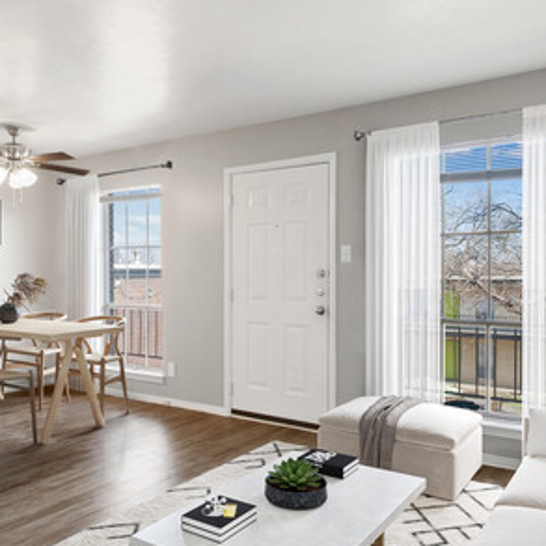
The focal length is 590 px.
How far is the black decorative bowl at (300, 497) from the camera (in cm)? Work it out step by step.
Edge pixels: (265, 497), (327, 495)
True size ≈ 23.9 cm
Apparent size = sqrt((327 - 265)^2 + (497 - 495)^2) = 62 px
Distance from the camera = focal length * true size / apparent size = 590 * 23.9 / 62 = 227.4 cm
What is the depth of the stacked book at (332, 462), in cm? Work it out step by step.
Edge pixels: (298, 458), (355, 469)
True size ≈ 26.1 cm
Apparent size = sqrt((355 - 298)^2 + (469 - 458)^2) = 58 px
Distance from the camera = focal length * true size / apparent size = 590 * 26.1 / 58 = 265.5 cm
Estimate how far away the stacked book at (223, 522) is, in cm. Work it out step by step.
Edge pixels: (180, 527), (256, 506)
True size ≈ 27.4 cm
Apparent size = sqrt((256 - 180)^2 + (527 - 506)^2) = 79 px
Distance from the camera = focal length * true size / apparent size = 590 * 27.4 / 79 = 204.6 cm
